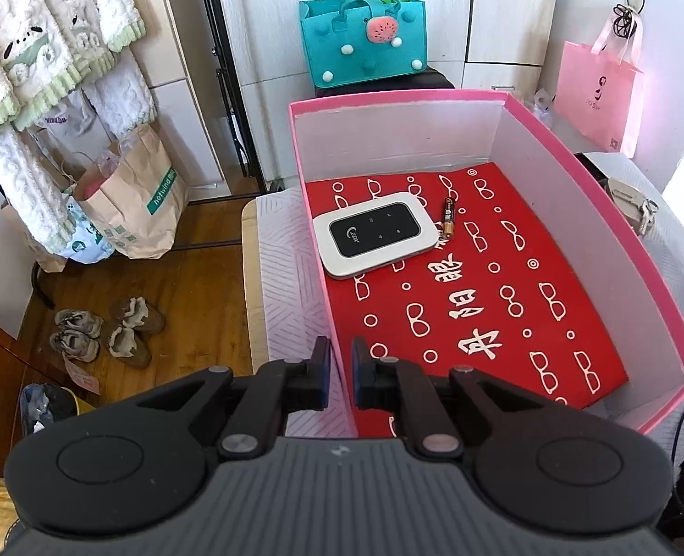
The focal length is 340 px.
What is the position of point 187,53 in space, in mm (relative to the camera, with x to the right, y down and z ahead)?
(-482, -698, 819)

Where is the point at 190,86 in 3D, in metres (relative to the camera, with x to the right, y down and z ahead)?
(-0.486, -0.608, 0.892)

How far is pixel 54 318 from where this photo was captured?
100.0 centimetres

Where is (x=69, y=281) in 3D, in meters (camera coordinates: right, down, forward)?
(-1.168, 0.028, 1.127)

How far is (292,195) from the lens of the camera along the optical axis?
0.336m

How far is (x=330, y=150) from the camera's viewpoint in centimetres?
28.4

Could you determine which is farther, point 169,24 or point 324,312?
point 169,24

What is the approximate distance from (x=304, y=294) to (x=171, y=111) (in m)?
1.028

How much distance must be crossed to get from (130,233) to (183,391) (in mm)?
966

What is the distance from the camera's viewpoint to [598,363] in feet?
0.645

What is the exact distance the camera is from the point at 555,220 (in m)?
0.255

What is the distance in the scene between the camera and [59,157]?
922mm

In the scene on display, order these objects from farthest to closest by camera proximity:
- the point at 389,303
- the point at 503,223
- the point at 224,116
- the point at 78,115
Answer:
the point at 224,116
the point at 78,115
the point at 503,223
the point at 389,303

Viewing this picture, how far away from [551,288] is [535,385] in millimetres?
84

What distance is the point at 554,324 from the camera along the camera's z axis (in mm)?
224

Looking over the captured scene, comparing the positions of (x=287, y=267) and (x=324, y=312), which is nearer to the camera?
(x=324, y=312)

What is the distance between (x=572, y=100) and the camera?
0.759 m

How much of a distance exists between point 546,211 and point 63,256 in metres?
1.351

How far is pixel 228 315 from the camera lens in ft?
3.354

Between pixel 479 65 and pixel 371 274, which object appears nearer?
pixel 371 274

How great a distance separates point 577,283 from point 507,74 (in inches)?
42.92

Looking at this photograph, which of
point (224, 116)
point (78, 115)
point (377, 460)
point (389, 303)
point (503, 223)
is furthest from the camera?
point (224, 116)

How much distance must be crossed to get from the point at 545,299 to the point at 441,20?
95.0 cm
